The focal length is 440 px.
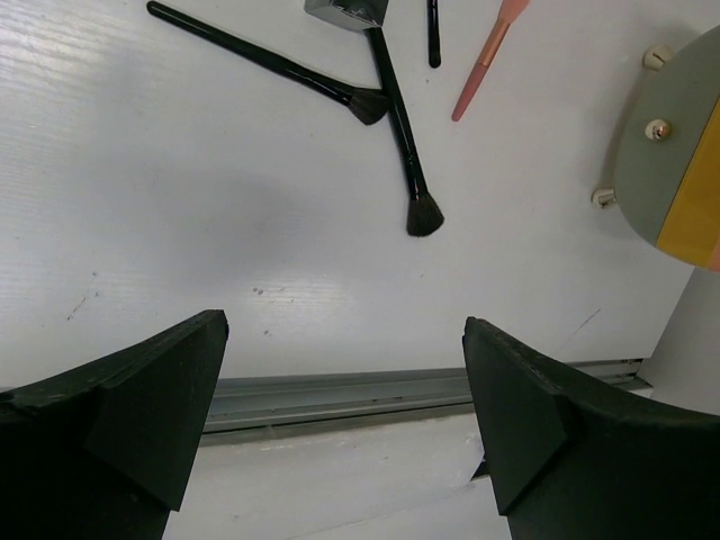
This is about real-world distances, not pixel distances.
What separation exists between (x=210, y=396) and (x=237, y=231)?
21.5 cm

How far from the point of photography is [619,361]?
2.345ft

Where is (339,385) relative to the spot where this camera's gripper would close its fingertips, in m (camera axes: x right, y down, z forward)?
(-0.015, 0.096, 0.299)

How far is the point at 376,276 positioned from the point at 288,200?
0.115 m

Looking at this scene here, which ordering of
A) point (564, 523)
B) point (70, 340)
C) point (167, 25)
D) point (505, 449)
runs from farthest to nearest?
point (70, 340)
point (167, 25)
point (505, 449)
point (564, 523)

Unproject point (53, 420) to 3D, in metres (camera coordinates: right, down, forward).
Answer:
(-0.047, 0.023, 0.067)

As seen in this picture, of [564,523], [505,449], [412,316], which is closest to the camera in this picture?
[564,523]

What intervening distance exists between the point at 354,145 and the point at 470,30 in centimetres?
13.9

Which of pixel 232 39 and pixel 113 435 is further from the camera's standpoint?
pixel 232 39

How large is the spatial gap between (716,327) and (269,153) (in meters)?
0.763

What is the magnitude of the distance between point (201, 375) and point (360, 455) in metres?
0.400

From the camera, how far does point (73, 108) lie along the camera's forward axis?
26.2 centimetres

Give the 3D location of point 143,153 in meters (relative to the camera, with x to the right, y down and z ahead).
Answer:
(-0.142, -0.079, 0.288)

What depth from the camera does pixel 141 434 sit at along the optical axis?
94 mm

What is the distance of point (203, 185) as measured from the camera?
0.313 m

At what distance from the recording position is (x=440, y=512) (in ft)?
2.033

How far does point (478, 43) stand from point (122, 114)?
0.286 metres

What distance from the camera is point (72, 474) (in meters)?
0.072

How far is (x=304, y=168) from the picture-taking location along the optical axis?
343mm

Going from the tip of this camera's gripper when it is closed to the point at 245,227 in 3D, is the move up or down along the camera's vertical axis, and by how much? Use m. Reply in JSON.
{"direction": "up", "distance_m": 0.052}

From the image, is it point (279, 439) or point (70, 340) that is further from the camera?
point (279, 439)

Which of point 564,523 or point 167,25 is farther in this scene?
point 167,25

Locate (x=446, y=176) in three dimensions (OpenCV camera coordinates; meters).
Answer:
(0.080, -0.091, 0.409)

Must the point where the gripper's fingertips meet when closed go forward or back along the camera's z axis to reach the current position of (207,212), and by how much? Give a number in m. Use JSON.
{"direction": "forward", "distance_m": 0.172}

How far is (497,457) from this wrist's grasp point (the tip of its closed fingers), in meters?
0.063

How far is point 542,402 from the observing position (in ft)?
0.278

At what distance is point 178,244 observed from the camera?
32.1 cm
